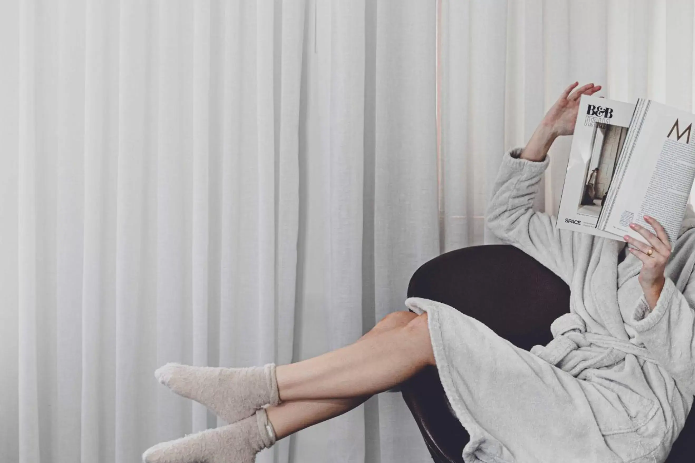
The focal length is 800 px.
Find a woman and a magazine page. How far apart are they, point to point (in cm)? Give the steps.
Woman: at (504, 385), depth: about 154.2 cm
Magazine page: at (592, 163), depth: about 162.0 cm
Difference across the image: about 47.6 cm
Depth difference = 162.0 - 154.2 = 7.8 cm
Total distance = sqrt(difference across the image^2 + depth difference^2) = sqrt(47.6^2 + 7.8^2) = 48.2 cm
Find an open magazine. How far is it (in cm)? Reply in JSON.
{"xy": [630, 167], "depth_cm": 156.4}
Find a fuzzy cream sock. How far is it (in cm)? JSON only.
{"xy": [217, 448], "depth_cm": 153.6}
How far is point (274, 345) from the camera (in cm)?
197.4
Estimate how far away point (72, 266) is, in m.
1.959
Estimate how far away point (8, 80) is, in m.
1.941
